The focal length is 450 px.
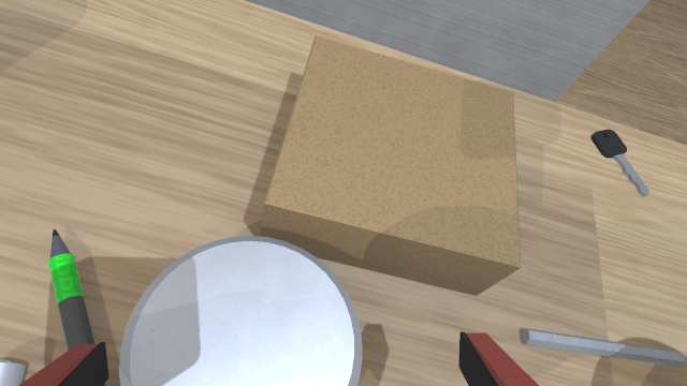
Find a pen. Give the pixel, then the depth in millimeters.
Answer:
(69, 295), 177 millimeters

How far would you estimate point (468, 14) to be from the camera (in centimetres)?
59.2

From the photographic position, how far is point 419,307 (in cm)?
21.4

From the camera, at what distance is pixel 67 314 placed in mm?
173

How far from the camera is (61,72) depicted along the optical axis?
0.779ft

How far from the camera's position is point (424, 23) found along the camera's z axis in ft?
2.026

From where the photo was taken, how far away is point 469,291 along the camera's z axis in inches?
8.59

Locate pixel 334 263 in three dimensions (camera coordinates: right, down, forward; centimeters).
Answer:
(-0.4, 3.4, 21.6)

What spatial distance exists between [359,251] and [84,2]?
22.3cm

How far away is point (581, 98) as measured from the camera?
1718 mm

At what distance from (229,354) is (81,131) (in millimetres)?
144

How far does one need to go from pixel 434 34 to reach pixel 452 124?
46.0 cm

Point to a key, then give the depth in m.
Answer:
[616, 151], 0.292 m

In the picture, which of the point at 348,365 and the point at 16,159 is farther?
the point at 16,159

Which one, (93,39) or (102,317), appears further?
(93,39)

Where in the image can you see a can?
[243, 321]

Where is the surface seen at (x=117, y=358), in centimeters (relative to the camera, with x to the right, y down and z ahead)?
(-9.0, 6.6, 17.7)

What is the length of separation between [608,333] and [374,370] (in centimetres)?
12.7

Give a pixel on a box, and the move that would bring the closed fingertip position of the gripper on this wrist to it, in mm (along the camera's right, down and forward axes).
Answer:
(398,171), offset (43, -61, 58)

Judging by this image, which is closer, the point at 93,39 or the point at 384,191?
the point at 384,191

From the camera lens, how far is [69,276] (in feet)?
0.592
